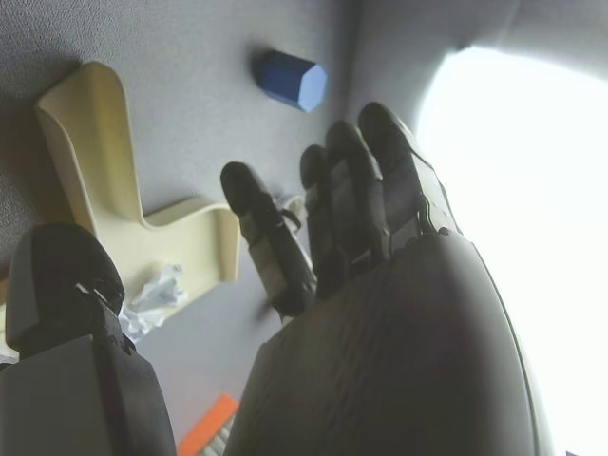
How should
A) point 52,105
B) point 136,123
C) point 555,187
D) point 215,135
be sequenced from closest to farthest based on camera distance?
point 52,105 → point 136,123 → point 215,135 → point 555,187

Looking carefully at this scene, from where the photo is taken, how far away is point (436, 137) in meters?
0.291

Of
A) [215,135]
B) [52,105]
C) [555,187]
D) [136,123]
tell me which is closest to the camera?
[52,105]

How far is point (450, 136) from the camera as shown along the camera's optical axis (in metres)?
0.282

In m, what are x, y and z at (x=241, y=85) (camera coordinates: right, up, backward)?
(-0.054, 0.101, -0.201)

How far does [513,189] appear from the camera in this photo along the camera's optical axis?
0.284 m

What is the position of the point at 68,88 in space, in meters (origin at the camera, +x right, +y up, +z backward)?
(-0.102, 0.062, -0.122)

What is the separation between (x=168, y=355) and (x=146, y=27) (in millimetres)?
240

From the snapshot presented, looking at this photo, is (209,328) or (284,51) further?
(209,328)

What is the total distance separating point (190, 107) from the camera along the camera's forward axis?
0.177 metres

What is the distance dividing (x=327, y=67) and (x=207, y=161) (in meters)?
0.140

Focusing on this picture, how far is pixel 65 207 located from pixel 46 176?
0.018 meters

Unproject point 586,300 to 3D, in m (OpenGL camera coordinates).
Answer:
(0.273, -0.061, -0.322)

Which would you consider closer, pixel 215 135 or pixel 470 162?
pixel 215 135

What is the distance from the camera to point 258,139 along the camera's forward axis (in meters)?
0.239

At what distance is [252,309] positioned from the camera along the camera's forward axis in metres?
0.368

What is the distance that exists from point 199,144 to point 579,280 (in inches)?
14.43

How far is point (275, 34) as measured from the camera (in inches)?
8.02

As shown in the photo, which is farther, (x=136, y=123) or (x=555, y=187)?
(x=555, y=187)

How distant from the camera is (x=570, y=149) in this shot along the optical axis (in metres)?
0.234

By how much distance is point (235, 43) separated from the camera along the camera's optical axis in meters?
0.182

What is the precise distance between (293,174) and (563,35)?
0.726ft

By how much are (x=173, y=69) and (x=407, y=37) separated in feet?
0.621
